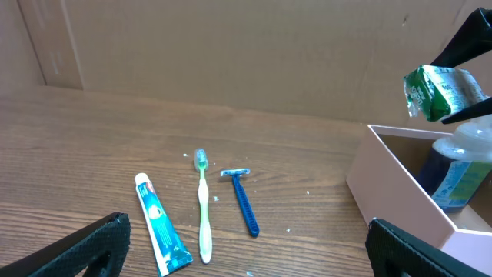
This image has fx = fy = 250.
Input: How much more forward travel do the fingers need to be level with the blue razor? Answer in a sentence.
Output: Projected onto the approach axis, the distance from the fingertips to the blue razor comes to 240 mm.
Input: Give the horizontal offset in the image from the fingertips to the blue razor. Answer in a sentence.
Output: Measured left/right from the fingertips, the blue razor sits 20 mm to the left.
